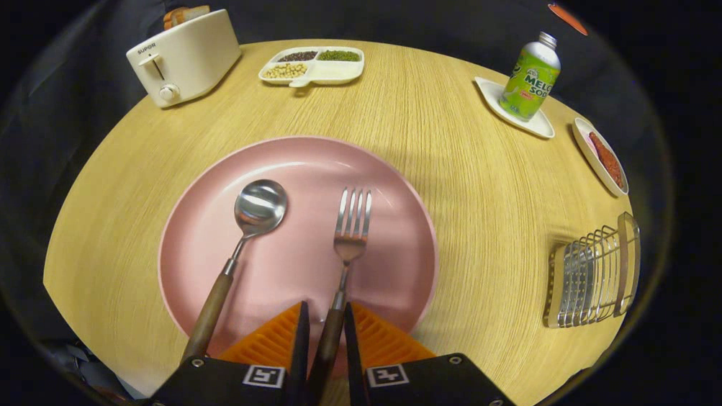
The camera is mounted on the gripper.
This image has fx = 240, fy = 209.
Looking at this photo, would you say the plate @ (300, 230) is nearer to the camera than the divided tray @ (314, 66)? Yes
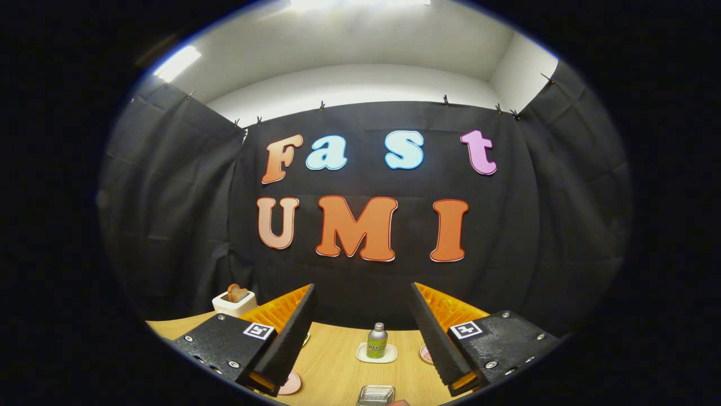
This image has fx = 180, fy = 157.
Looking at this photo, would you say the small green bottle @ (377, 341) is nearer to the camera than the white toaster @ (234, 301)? Yes
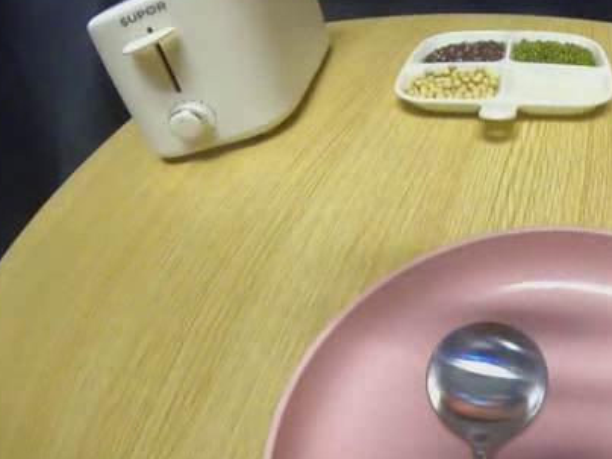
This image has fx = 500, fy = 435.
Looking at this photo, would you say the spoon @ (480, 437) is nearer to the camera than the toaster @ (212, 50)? Yes
